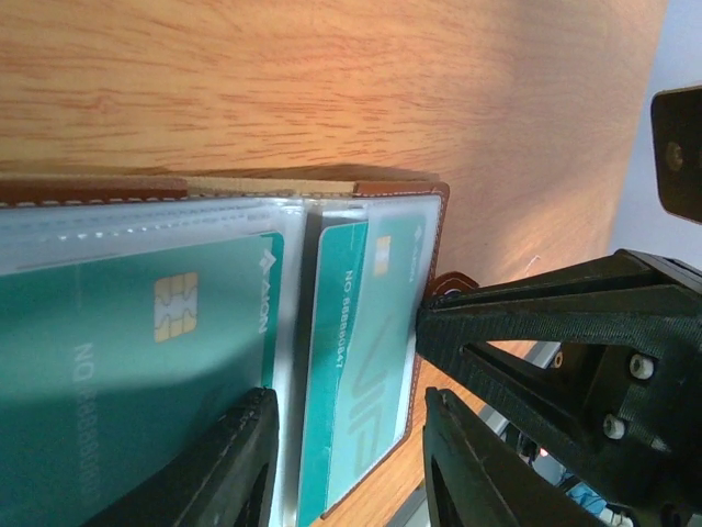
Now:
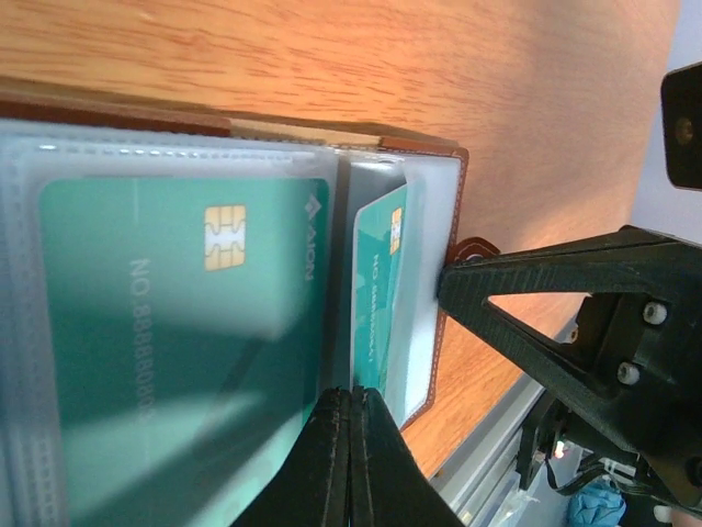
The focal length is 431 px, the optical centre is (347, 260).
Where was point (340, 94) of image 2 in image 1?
[286, 136]
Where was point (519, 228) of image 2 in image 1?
[499, 242]
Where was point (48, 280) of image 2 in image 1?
out of view
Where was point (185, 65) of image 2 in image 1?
[88, 131]
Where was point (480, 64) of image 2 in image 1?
[451, 81]
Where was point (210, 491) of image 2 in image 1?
out of view
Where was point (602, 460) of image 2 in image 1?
hidden
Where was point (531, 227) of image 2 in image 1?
[512, 239]
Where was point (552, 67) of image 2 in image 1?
[532, 74]
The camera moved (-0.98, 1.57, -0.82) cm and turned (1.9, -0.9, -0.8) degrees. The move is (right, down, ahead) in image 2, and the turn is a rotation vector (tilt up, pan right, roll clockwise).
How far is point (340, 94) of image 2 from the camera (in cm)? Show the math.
Match in image 1: (286, 136)
Lens distortion: small
Corrected for the turn = (286, 136) rotated by (-1.9, 0.9, 0.8) degrees = (295, 151)
Disparity in y = 151 - 94 = 57 px
Pixels from centre = 151 - 260 = -109 px
Depth = (focal length * move down - pixels from centre * move ahead) / disparity = (431 * 1.57 - (-109) * (-0.82)) / 57 = (676.67 - 89.38) / 57 = 587.29 / 57 = 10.3 cm
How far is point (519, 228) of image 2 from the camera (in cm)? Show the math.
Match in image 1: (499, 242)
Lens distortion: small
Corrected for the turn = (499, 242) rotated by (-1.9, 0.9, 0.8) degrees = (507, 258)
Disparity in y = 258 - 228 = 30 px
Pixels from centre = 258 - 260 = -2 px
Depth = (focal length * move down - pixels from centre * move ahead) / disparity = (431 * 1.57 - (-2) * (-0.82)) / 30 = (676.67 - 1.64) / 30 = 675.03 / 30 = 22.5 cm
